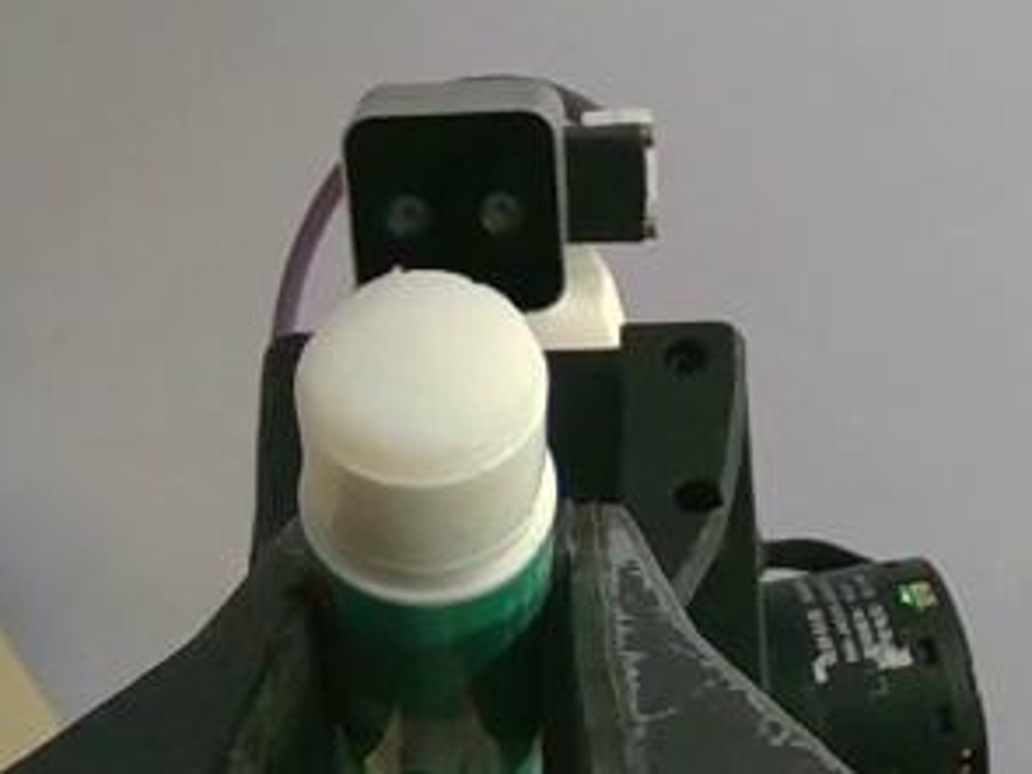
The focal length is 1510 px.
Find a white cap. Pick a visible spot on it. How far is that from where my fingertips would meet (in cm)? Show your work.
Where the fingertips would meet: pixel (470, 530), depth: about 14.8 cm
White cap: pixel (421, 390), depth: about 10.5 cm
Ahead = object depth - fingertip depth = 10.5 - 14.8 = -4.3 cm
Right of the fingertips: about -0.1 cm
Down from the fingertips: about -1.7 cm
Distance = sqrt(ahead^2 + right^2 + down^2) = sqrt((-4.3)^2 + (-0.1)^2 + (-1.7)^2) = 4.6 cm
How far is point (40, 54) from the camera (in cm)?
72.2
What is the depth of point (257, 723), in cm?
9.2
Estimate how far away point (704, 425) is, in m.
0.250
